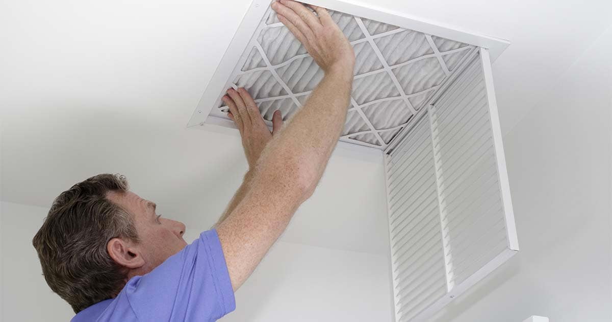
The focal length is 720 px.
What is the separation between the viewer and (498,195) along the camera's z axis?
175 centimetres

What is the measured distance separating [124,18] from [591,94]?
4.01 ft

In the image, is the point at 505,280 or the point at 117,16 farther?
the point at 505,280

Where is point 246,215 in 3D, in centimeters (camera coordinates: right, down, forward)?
(-11, 10, 133)

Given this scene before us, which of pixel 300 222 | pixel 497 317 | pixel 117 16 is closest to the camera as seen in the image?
pixel 117 16

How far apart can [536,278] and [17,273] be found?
162cm

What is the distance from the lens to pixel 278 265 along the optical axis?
2652 mm

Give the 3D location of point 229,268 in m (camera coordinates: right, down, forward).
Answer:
(-0.14, 0.19, 1.29)

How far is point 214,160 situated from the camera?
2299 millimetres

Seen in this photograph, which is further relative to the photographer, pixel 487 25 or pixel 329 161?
pixel 329 161

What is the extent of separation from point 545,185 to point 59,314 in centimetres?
155

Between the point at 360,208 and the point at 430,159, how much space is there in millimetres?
522

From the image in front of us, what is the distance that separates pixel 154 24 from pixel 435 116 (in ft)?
2.75

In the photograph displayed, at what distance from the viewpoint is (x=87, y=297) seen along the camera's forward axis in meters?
1.56

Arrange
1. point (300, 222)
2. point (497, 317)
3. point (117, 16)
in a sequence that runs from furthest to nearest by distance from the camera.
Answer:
point (300, 222) > point (497, 317) > point (117, 16)

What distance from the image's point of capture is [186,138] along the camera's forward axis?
2189 millimetres

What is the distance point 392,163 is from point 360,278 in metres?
0.63

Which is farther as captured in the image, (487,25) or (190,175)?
(190,175)

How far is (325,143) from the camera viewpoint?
151 cm

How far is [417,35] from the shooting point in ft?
6.16

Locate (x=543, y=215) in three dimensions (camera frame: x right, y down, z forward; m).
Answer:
(0.66, 0.15, 1.98)

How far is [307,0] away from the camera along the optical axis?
174 centimetres

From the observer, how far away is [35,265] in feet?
7.74
